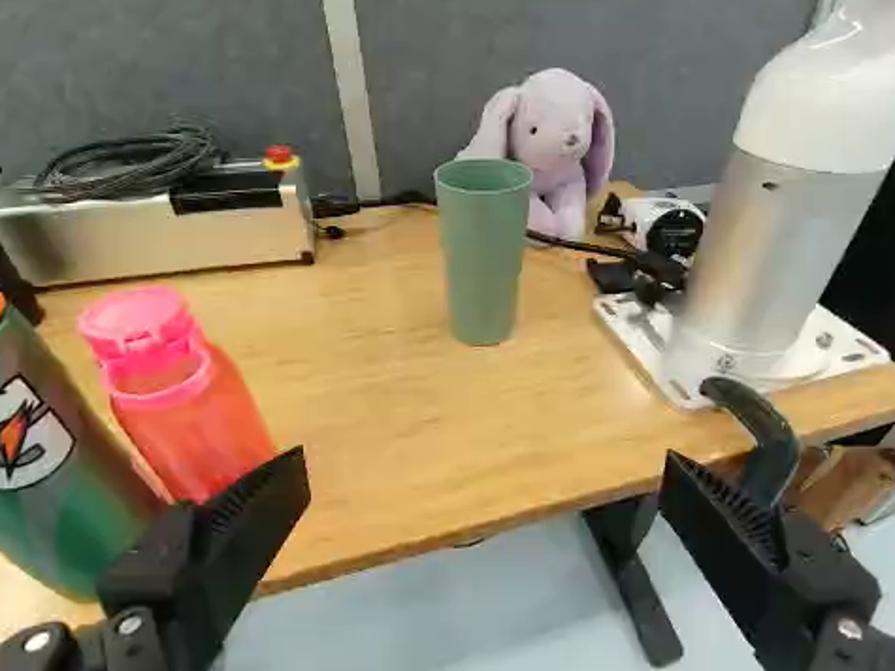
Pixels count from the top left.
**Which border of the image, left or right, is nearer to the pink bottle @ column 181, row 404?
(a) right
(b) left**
(b)

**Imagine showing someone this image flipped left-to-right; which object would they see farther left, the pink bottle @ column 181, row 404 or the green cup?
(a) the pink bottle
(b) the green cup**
(b)

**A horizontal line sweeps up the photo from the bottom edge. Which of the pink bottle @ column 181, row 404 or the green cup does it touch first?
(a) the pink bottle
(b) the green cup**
(a)

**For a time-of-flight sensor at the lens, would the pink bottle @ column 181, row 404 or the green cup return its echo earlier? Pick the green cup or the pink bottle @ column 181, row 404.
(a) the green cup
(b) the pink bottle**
(b)

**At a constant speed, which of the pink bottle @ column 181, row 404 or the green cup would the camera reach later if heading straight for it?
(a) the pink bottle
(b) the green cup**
(b)

